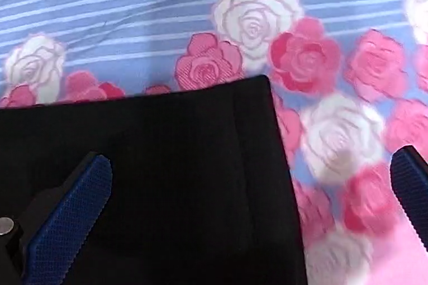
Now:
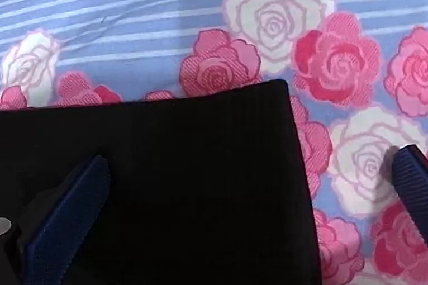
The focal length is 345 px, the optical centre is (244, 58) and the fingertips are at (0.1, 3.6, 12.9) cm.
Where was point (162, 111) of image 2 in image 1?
[164, 103]
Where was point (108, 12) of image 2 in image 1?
[108, 16]
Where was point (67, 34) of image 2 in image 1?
[71, 37]
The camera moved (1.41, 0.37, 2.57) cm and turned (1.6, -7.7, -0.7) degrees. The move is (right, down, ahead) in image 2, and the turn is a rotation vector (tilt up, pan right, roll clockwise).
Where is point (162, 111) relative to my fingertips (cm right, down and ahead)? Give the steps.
Same point in image 1: (164, 103)
Lens distortion: small
With the camera's turn undone = (164, 103) rotated by (-1.6, 7.7, 0.7) degrees = (211, 111)
Disparity in x = 211 - 162 = 49 px
Pixels from centre = 211 - 244 = -33 px
Depth = (focal length * move right - pixels from centre * move ahead) / disparity = (345 * 1.41 - (-33) * 2.57) / 49 = (486.45 - (-84.81)) / 49 = 571.26 / 49 = 11.7 cm
Right of the camera ~ -2.9 cm
Down from the camera ~ 1.9 cm
From the fingertips = (right, down, depth) - fingertips = (-2.9, 1.9, 11.7) - (0.1, 3.6, 12.9) = (-3.0, -1.7, -1.2) cm
Between the fingers? no
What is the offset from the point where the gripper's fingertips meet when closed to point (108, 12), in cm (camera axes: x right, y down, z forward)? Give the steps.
Same point in image 1: (108, 16)
Lens distortion: large, but it has little effect on this depth
With the camera's turn undone = (108, 16) rotated by (-1.6, 7.7, 0.7) degrees = (160, 26)
Disparity in x = 160 - 108 = 52 px
Pixels from centre = 160 - 244 = -84 px
Depth = (focal length * move right - pixels from centre * move ahead) / disparity = (345 * 1.41 - (-84) * 2.57) / 52 = (486.45 - (-215.88)) / 52 = 702.33 / 52 = 13.5 cm
Right of the camera ~ -5.7 cm
Down from the camera ~ -1.9 cm
From the fingertips = (right, down, depth) - fingertips = (-5.7, -1.9, 13.5) - (0.1, 3.6, 12.9) = (-5.8, -5.5, 0.6) cm
Between the fingers? no
